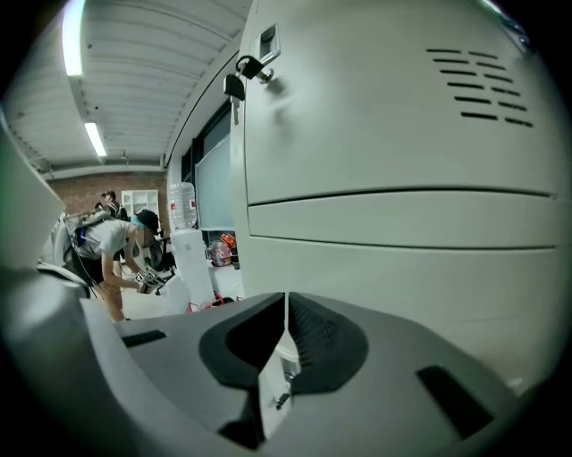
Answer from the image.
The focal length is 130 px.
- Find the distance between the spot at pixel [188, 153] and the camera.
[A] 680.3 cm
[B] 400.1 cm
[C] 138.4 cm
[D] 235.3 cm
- D
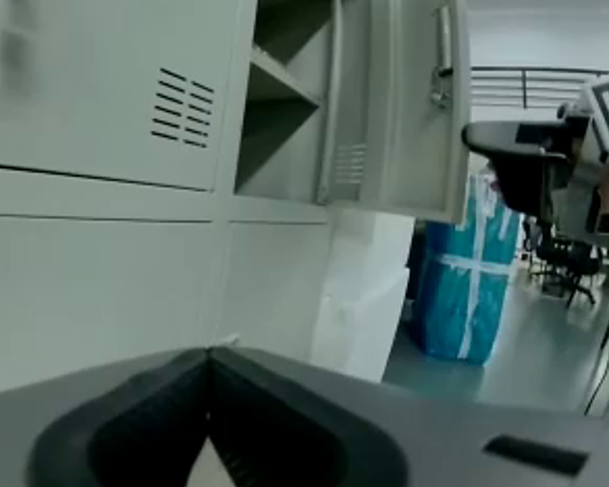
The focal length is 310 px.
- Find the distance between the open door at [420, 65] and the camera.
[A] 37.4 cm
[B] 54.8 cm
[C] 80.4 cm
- A
